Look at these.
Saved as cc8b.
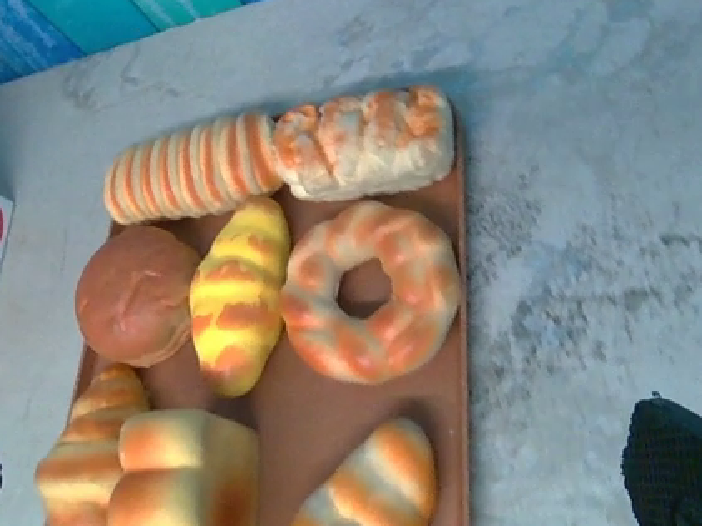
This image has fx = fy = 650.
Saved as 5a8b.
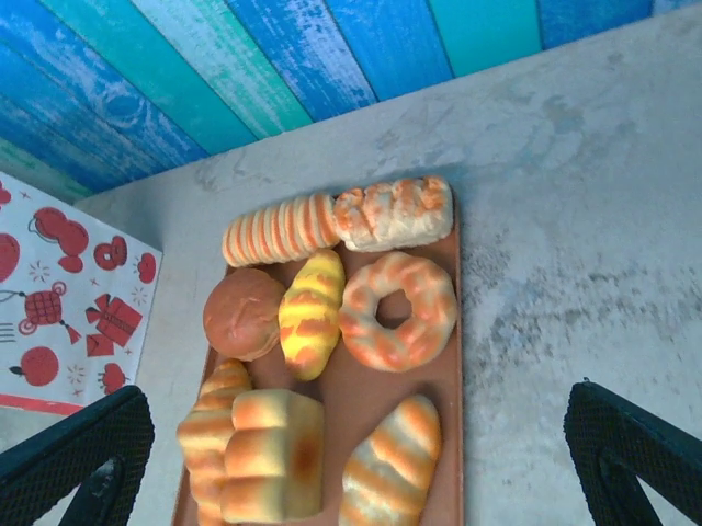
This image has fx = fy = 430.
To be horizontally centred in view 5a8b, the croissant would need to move right.
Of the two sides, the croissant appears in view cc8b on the left.
